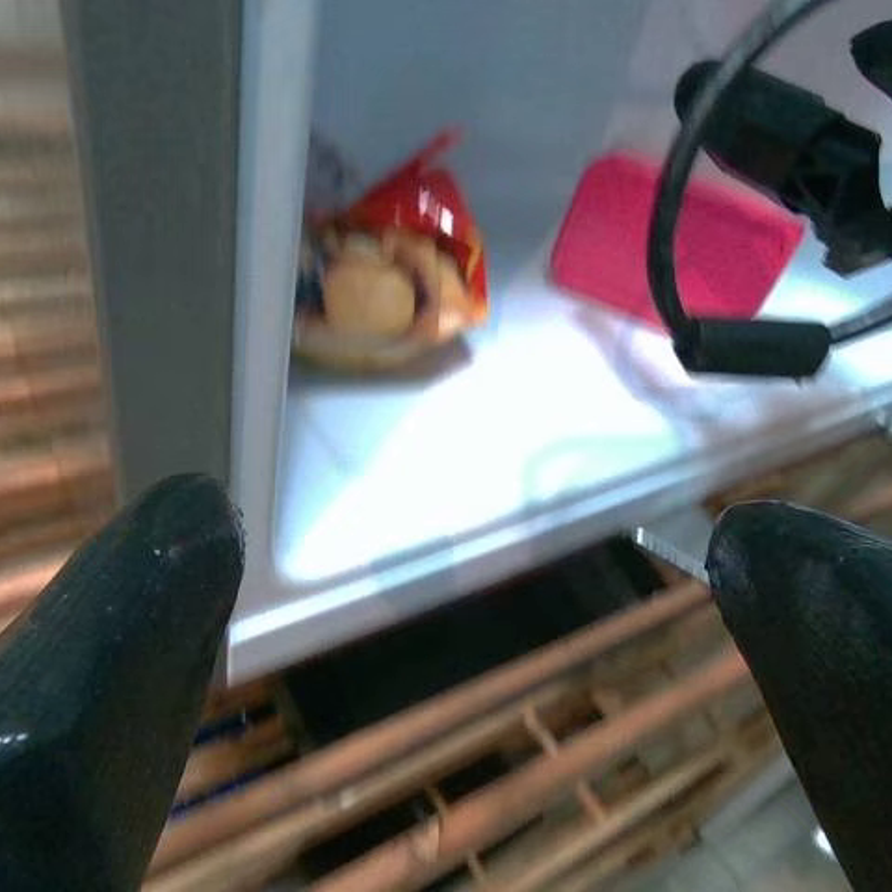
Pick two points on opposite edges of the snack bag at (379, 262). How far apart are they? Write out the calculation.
True span ≈ 5.9 cm
Endpoints: (363, 195), (404, 361)
Span in the image = √((404 − 363)² + (361 − 195)²) = 171 px
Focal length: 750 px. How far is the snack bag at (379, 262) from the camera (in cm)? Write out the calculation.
Distance from the camera = focal length × true span / span in the image = 750 × 5.9 / 171 = 25.9 cm
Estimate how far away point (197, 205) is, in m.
0.114
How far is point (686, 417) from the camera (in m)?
0.308
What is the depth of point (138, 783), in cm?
7.0
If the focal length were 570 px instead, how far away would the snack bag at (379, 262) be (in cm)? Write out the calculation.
Distance from the camera = focal length × true span / span in the image = 570 × 5.9 / 171 = 19.7 cm
